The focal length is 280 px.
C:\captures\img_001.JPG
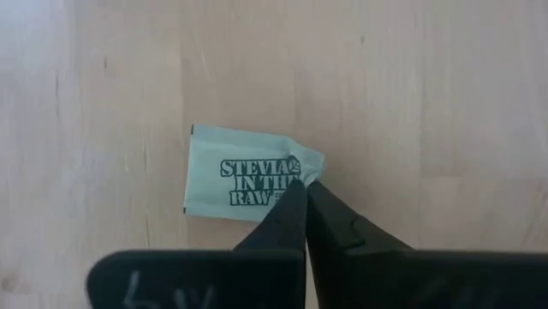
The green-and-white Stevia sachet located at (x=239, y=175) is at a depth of 0.102 metres.
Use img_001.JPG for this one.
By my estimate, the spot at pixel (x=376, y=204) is 0.098 metres from the camera.
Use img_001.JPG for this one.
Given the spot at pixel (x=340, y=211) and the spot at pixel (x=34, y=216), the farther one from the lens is the spot at pixel (x=34, y=216).
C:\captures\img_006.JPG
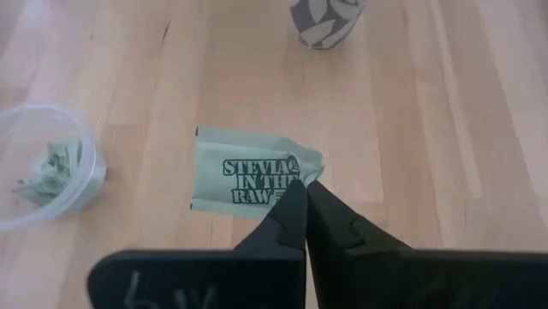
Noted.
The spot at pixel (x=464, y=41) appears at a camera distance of 0.322 metres.
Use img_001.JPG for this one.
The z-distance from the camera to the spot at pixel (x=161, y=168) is 0.109 metres.
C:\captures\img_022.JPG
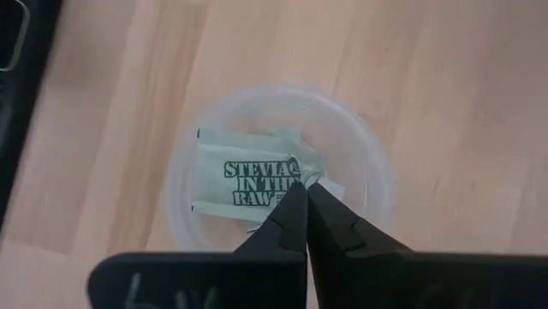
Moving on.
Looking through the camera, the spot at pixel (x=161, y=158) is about 0.183 metres away.
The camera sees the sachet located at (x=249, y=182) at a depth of 0.108 metres.
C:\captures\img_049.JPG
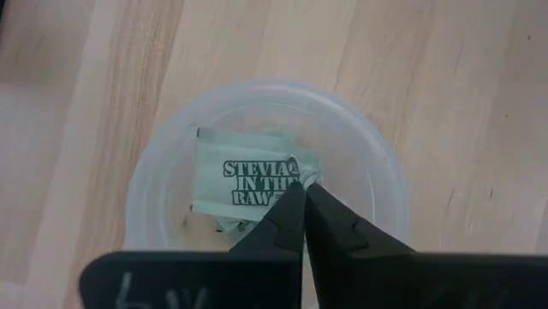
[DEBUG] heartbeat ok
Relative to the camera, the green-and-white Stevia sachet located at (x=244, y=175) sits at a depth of 0.110 metres.
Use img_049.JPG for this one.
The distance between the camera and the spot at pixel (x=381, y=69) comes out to 0.160 metres.
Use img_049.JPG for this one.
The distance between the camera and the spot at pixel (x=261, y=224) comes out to 0.071 metres.
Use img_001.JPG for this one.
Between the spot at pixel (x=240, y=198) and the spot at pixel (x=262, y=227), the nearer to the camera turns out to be the spot at pixel (x=262, y=227).
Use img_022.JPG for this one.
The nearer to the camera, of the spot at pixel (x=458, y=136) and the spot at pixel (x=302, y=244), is the spot at pixel (x=302, y=244).
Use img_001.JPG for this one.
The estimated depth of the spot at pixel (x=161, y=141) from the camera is 0.107 metres.
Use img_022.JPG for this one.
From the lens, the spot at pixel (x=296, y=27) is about 0.185 metres away.
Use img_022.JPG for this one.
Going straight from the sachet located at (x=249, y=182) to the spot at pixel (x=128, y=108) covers 0.122 metres.
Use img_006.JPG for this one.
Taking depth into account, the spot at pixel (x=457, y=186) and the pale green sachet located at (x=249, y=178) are 0.244 metres apart.
